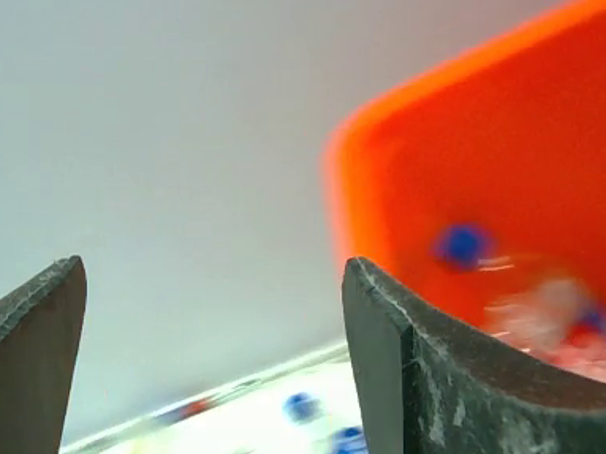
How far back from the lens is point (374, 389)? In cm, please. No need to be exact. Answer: I'd estimate 12 cm.
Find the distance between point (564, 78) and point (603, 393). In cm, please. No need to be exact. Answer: I get 35 cm.
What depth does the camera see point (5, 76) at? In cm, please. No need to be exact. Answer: Maybe 50 cm.
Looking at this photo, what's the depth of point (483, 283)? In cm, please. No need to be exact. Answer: I'd say 44 cm.
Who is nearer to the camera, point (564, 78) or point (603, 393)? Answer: That would be point (603, 393).
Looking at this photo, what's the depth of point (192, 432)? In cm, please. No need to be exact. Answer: Estimated at 80 cm.
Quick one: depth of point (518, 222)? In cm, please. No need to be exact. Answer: Roughly 45 cm.
